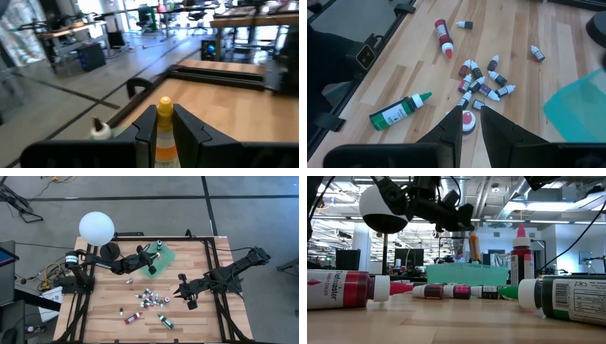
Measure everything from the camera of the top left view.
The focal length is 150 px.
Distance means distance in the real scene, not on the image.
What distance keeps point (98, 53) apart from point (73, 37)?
0.574 m

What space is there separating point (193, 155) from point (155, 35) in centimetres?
507.6

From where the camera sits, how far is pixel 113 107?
1.890 metres

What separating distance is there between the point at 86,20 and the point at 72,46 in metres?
0.776

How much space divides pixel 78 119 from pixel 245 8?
2.229m

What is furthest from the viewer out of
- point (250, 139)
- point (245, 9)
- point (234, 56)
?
point (234, 56)

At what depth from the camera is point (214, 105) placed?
0.397 meters

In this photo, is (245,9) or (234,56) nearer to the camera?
(245,9)

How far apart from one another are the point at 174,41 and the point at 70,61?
2594 millimetres

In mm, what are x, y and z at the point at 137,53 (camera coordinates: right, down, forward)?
(-286, -751, 3735)

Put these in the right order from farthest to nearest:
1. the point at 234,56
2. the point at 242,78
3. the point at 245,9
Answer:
1. the point at 234,56
2. the point at 245,9
3. the point at 242,78

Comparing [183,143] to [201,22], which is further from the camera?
[201,22]

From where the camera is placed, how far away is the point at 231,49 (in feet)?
7.617

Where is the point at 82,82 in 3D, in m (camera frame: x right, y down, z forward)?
(-1.175, -0.029, 2.710)

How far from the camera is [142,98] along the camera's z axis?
464 mm

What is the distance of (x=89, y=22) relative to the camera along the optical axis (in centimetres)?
326.8

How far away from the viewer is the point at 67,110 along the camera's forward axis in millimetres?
1985

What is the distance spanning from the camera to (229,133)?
1.034 ft

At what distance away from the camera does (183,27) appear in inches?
180.92

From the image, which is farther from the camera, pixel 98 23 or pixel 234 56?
pixel 98 23

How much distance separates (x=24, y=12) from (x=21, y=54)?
1011 millimetres

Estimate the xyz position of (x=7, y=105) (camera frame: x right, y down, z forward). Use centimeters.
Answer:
(-211.6, 31.6, 230.4)

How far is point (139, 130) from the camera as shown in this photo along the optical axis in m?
0.068
